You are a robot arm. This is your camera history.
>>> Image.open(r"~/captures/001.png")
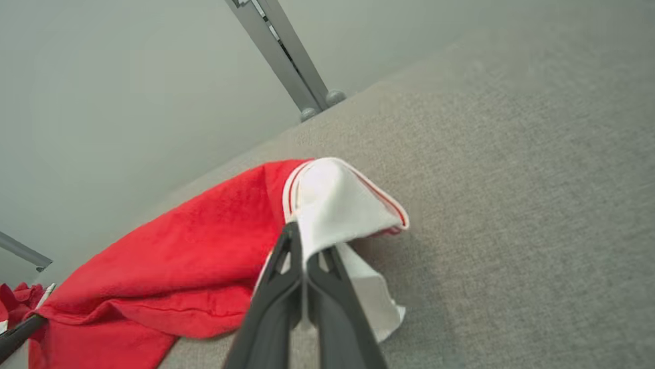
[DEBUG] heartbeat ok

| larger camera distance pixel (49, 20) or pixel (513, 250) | pixel (49, 20) |
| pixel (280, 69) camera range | 630 mm |
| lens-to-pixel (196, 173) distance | 751 mm |
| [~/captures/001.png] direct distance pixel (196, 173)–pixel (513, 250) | 702 mm |
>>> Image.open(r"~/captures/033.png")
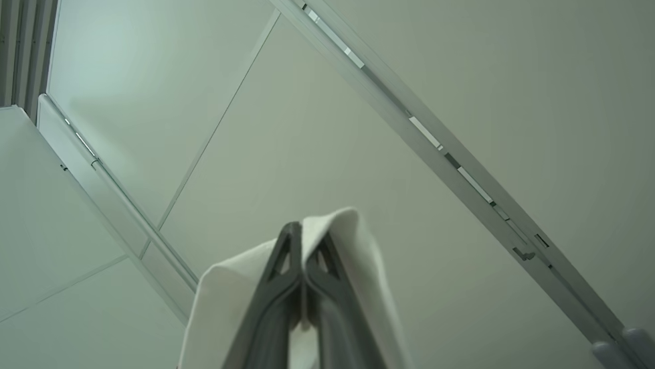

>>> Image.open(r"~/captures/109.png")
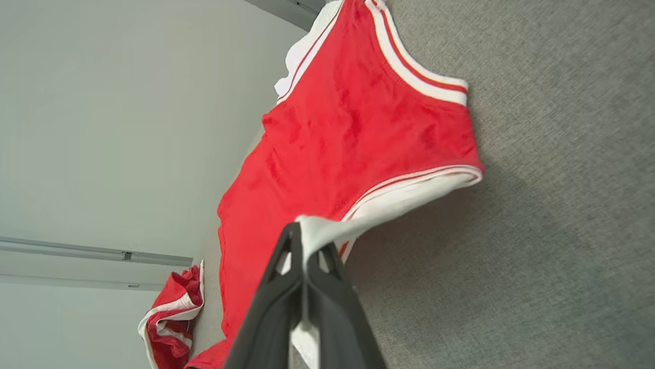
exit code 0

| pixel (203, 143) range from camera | 845 mm |
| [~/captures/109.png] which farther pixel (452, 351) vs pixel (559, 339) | pixel (452, 351) |
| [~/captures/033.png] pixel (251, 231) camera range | 858 mm |
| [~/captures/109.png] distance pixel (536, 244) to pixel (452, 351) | 75 mm |
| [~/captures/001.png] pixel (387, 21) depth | 598 mm |
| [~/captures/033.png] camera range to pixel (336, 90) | 680 mm |
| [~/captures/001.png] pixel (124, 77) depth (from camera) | 604 mm |
